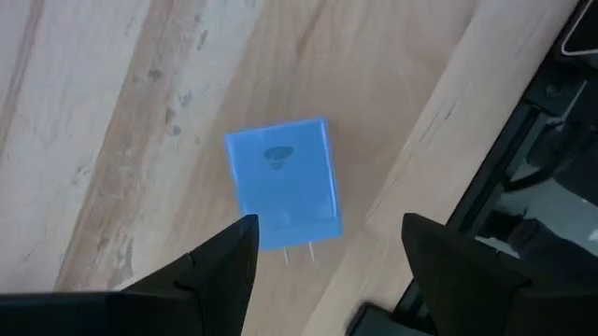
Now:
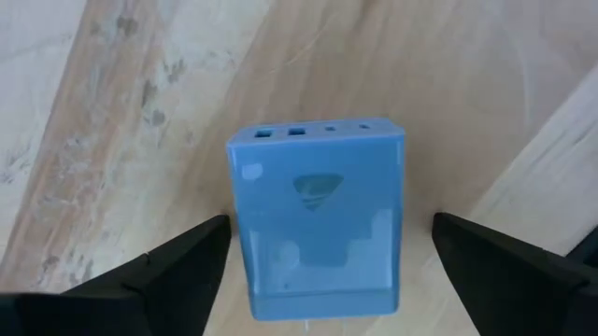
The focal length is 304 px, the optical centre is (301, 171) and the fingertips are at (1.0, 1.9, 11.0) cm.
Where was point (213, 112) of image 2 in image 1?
[211, 124]
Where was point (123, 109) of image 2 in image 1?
[153, 127]
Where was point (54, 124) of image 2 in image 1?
[108, 142]
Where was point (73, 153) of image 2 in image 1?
[120, 160]
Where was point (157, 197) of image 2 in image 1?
[177, 186]
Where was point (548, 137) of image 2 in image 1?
[428, 117]
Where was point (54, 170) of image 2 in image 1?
[107, 173]
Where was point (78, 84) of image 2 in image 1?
[124, 114]
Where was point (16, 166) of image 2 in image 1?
[81, 173]
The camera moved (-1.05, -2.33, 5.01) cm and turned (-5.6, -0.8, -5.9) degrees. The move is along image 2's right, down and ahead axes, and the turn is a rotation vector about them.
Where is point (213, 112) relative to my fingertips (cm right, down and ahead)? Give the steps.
Same point in image 1: (211, 124)
Lens distortion: small
Without the rotation = (211, 124) rotated by (5.6, 0.8, 5.9) degrees = (221, 84)
Parallax in y = 84 - 112 = -28 px
Pixels from centre = 84 - 171 = -87 px
Depth = (focal length × move down - pixels from centre × move ahead) / parallax = (304 × (-2.33) - (-87) × 5.01) / (-28) = (-708.32 - (-435.87)) / (-28) = -272.45 / (-28) = 9.7 cm
Right of the camera = (x - centre x) × depth / focal length = (213 - 301) × 9.7 / 304 = -2.8 cm
Down from the camera = (y - centre y) × depth / focal length = (112 - 171) × 9.7 / 304 = -1.9 cm
From the fingertips = (right, down, depth) - fingertips = (-2.8, -1.9, 9.7) - (1.0, 1.9, 11.0) = (-3.8, -3.8, -1.3) cm
If I closed now, would that point be between the fingertips? no
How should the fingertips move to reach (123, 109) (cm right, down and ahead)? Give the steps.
Same point in image 1: (153, 127)
Lens distortion: small
Without the rotation = (153, 127) rotated by (5.6, 0.8, 5.9) degrees = (162, 81)
Parallax in x = 162 - 123 = 39 px
Pixels from centre = 162 - 301 = -139 px
Depth = (focal length × move right - pixels from centre × move ahead) / parallax = (304 × (-1.05) - (-139) × 5.01) / 39 = (-319.2 - (-696.39)) / 39 = 377.19 / 39 = 9.7 cm
Right of the camera = (x - centre x) × depth / focal length = (123 - 301) × 9.7 / 304 = -5.7 cm
Down from the camera = (y - centre y) × depth / focal length = (109 - 171) × 9.7 / 304 = -2.0 cm
From the fingertips = (right, down, depth) - fingertips = (-5.7, -2.0, 9.7) - (1.0, 1.9, 11.0) = (-6.7, -3.9, -1.3) cm
If I closed now, would that point be between the fingertips? no
